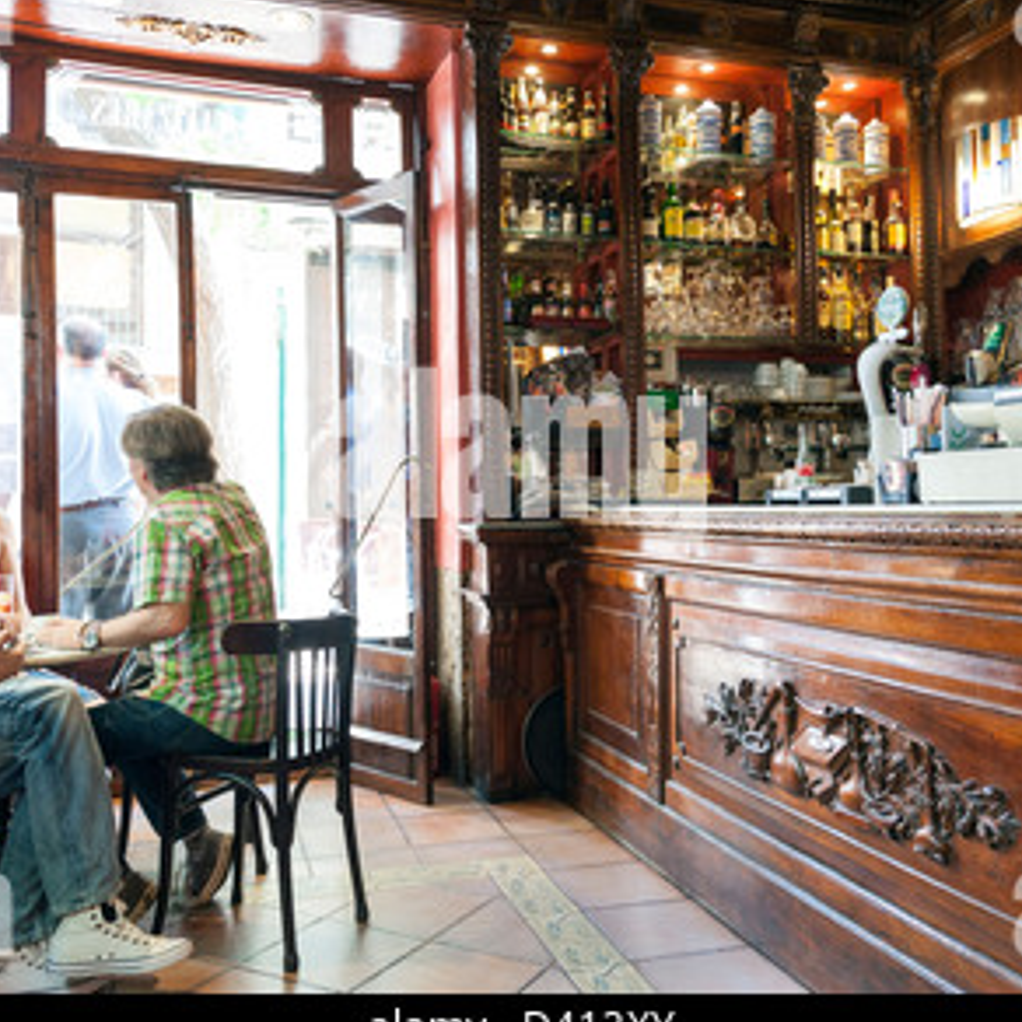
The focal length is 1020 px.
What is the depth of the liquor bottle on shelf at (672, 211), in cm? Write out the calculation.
Edges: (672, 182), (673, 240)
Physical span across the line of sight ≈ 25.9 cm
Apparent span = √((673 − 672)² + (240 − 182)²) = 58 px
Depth = focal length × physical span ÷ apparent span = 1020 × 25.9 ÷ 58 = 455.5 cm
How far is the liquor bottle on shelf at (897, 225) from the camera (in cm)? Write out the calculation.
Edges: (896, 188), (896, 254)
Physical span across the line of sight ≈ 30.7 cm
Apparent span = 254 − 188 = 66 px
Depth = focal length × physical span ÷ apparent span = 1020 × 30.7 ÷ 66 = 474.5 cm
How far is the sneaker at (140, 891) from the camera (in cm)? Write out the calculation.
Edges: (136, 869), (136, 923)
Physical span across the line of sight ≈ 14.6 cm
Apparent span = 923 − 869 = 54 px
Depth = focal length × physical span ÷ apparent span = 1020 × 14.6 ÷ 54 = 275.8 cm
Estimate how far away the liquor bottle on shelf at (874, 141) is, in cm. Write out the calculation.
Edges: (875, 117), (874, 171)
Physical span across the line of sight ≈ 24.7 cm
Apparent span = √((875 − 874)² + (171 − 117)²) = 54 px
Depth = focal length × physical span ÷ apparent span = 1020 × 24.7 ÷ 54 = 466.6 cm
